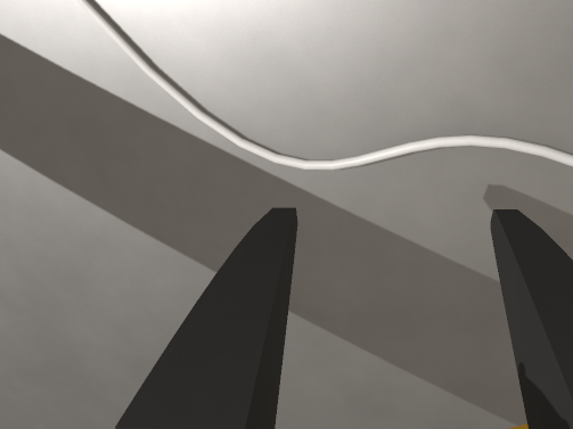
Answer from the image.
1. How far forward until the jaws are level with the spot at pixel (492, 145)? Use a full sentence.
Only counting the approach direction, the spot at pixel (492, 145) is forward of the fingertip plane by 70 millimeters.
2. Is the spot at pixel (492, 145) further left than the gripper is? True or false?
False
